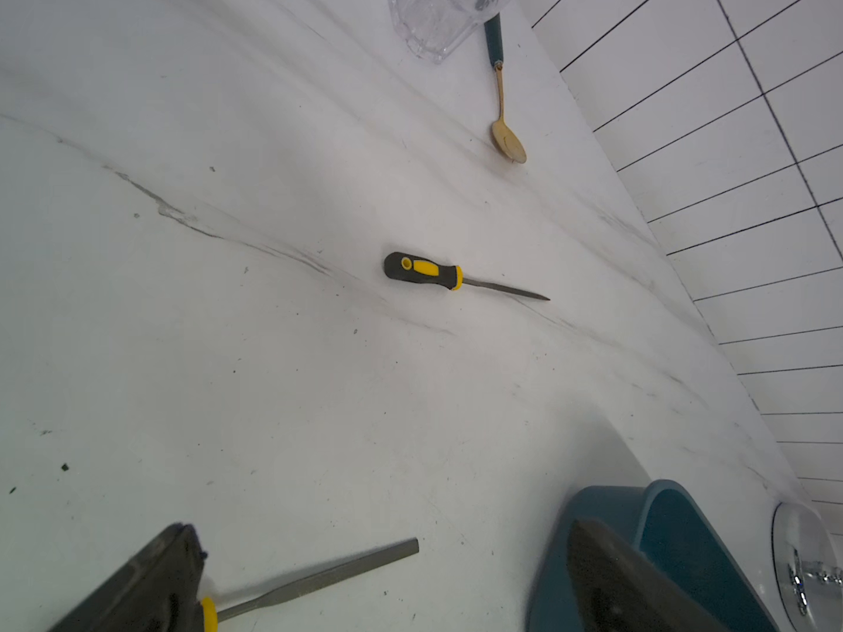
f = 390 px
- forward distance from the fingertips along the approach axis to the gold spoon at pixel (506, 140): 0.316 metres.
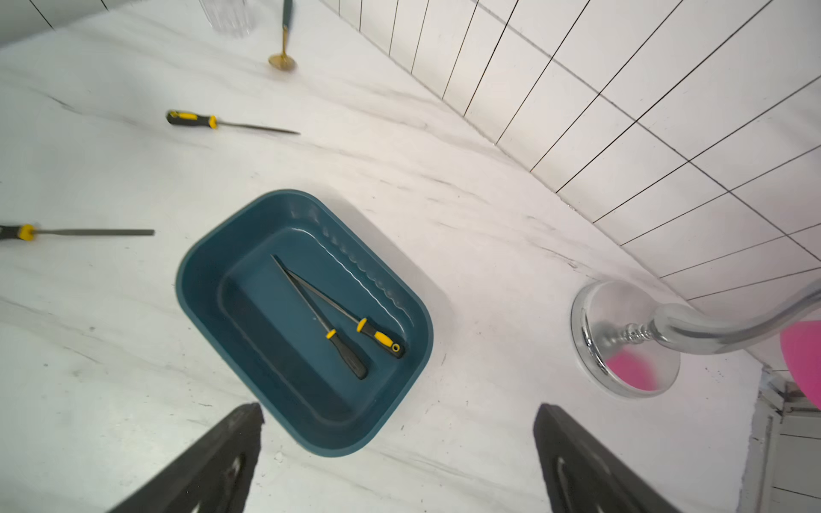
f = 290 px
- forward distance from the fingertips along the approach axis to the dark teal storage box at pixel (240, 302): 0.212 metres.
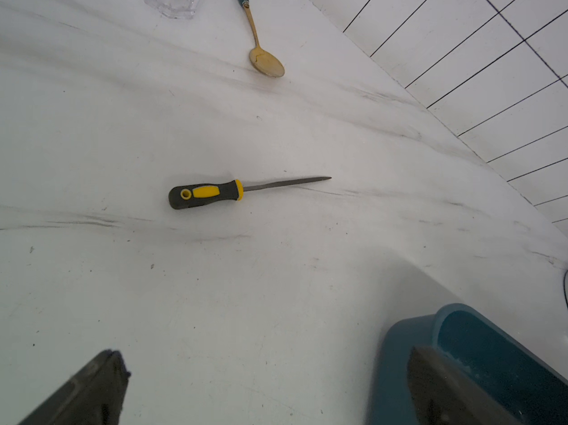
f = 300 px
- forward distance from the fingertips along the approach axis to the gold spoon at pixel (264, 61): 0.293 metres.
